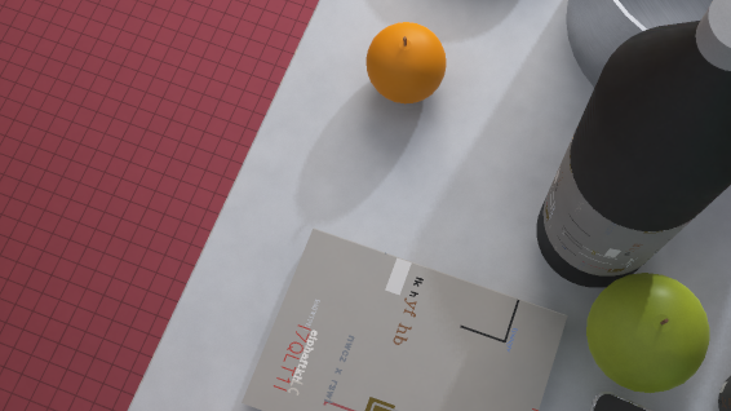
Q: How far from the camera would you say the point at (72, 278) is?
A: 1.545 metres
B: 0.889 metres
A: A
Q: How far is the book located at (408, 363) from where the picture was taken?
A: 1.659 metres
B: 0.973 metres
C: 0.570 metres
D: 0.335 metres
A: C
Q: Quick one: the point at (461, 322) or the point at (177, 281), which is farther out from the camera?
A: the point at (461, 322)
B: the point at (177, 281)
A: B
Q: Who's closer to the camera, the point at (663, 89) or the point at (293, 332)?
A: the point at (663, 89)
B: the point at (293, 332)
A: A
